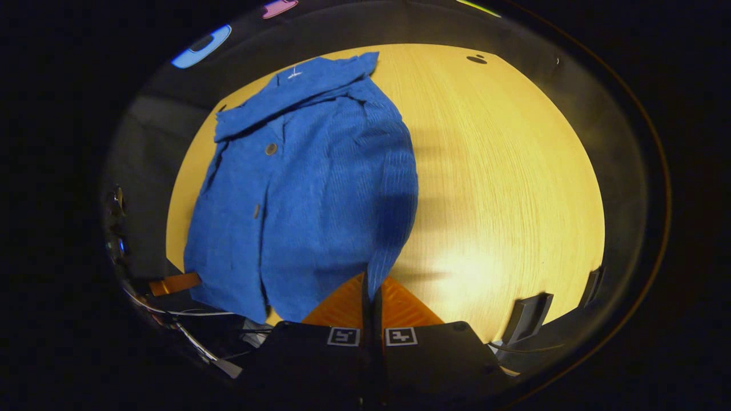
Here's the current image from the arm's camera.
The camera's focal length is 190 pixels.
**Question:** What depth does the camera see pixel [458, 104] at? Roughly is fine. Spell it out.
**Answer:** twenty centimetres

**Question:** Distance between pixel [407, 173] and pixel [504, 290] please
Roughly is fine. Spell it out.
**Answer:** eighteen centimetres

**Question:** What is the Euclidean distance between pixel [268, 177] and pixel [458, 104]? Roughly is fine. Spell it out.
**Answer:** twenty-nine centimetres

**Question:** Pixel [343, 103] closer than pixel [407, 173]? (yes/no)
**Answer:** no

